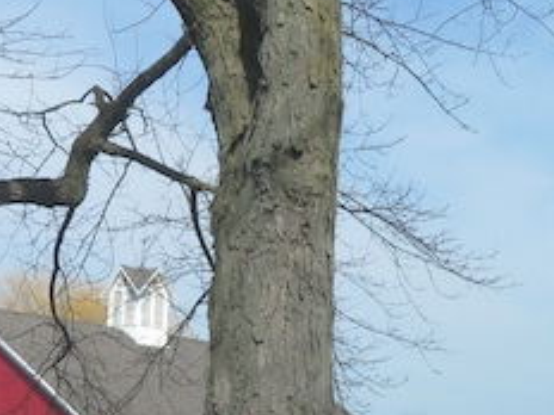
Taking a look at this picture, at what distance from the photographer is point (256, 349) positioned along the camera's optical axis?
492 cm

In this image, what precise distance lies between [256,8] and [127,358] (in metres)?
27.3

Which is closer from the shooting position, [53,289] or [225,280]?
[225,280]

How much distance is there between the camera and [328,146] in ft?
16.9

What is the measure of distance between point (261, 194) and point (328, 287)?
1.26ft

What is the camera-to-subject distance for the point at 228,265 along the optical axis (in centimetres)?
509

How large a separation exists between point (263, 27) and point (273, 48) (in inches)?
5.4

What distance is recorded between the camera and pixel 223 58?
565cm

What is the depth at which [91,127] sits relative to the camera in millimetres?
10429

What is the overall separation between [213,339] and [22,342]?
88.4ft

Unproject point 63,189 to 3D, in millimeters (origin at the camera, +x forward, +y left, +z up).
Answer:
(10360, 1487, 126)

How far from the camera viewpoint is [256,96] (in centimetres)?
533

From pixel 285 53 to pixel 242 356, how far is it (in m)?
1.07

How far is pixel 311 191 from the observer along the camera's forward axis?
16.6 ft

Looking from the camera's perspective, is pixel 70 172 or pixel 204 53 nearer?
pixel 204 53

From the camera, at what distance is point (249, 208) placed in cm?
508

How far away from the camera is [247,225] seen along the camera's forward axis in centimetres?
507

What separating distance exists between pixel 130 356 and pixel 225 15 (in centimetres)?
2731

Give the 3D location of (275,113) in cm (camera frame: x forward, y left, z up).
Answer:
(514, 1, 32)

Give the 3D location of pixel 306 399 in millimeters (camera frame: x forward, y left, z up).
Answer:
(4908, -97, -628)

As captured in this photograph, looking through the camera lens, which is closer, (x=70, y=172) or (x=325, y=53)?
(x=325, y=53)
